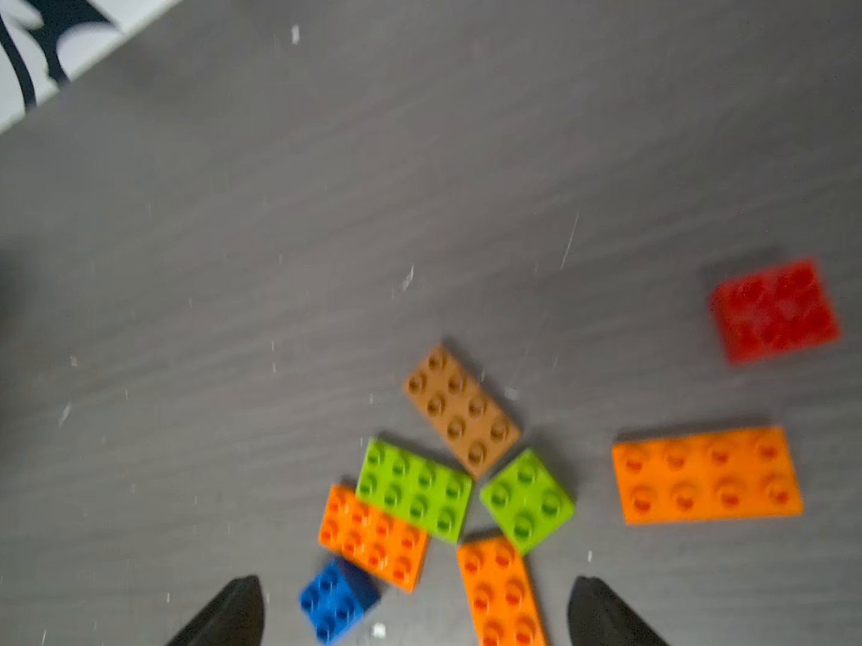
What's the distance from my viewpoint to the orange rectangular lego brick at <446, 394>? Use cm. Estimated at 22.3 centimeters.
Looking at this photo, what's the depth of the lime green brick at <418, 489>? Use cm. It's roughly 22.4 centimeters from the lens.
Check whether the lime green brick at <418, 489> measures more than 5 centimeters from side to side. Reply YES or NO. NO
Hey, how wide's the orange rectangular lego brick at <446, 394>? Use cm. 3.3 centimeters wide.
